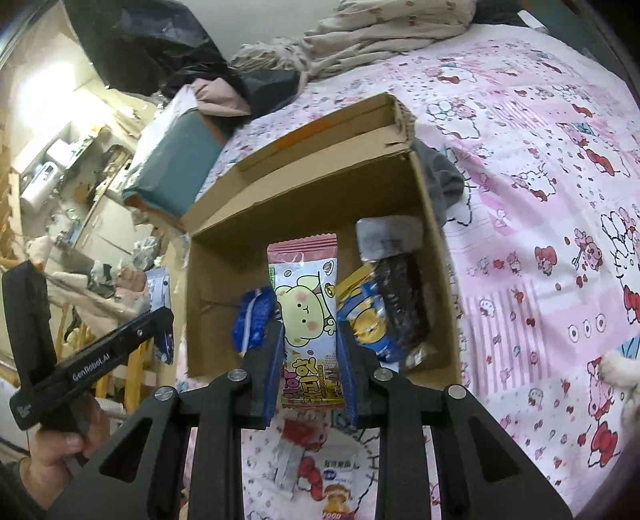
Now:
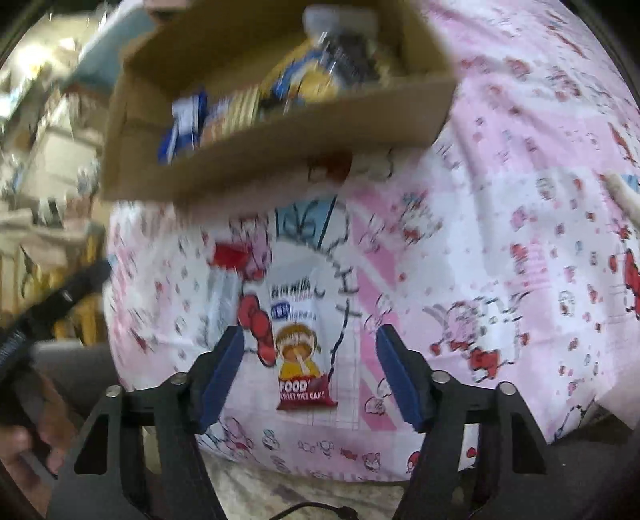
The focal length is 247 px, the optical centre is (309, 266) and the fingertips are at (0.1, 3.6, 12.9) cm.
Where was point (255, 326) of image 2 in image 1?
[310, 476]
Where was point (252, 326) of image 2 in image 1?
[308, 476]
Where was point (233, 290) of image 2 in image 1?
[297, 457]
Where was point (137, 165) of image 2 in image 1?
[217, 350]
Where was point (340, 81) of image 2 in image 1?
[387, 321]
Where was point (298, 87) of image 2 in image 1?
[354, 322]
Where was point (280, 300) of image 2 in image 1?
[330, 469]
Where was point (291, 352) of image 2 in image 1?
[333, 498]
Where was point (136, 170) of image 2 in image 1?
[216, 355]
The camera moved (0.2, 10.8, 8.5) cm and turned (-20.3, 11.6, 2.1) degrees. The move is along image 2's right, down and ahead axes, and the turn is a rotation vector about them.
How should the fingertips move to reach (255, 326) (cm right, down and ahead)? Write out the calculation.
In image 1: (310, 476)
Lens distortion: too large to triangulate
Depth by eye ≈ 18.6 cm
Right of the camera ≈ -4.3 cm
Down from the camera ≈ 4.7 cm
Offset = (right, down, depth) - fingertips = (-4.3, 4.7, 18.6) - (0.1, 3.6, 12.9) = (-4.4, 1.1, 5.7) cm
Between the fingers? no
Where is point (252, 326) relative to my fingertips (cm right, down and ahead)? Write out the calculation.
In image 1: (308, 476)
Lens distortion: too large to triangulate
Depth by eye ≈ 18.7 cm
Right of the camera ≈ -4.5 cm
Down from the camera ≈ 4.7 cm
Offset = (right, down, depth) - fingertips = (-4.5, 4.7, 18.7) - (0.1, 3.6, 12.9) = (-4.6, 1.1, 5.8) cm
Between the fingers? no
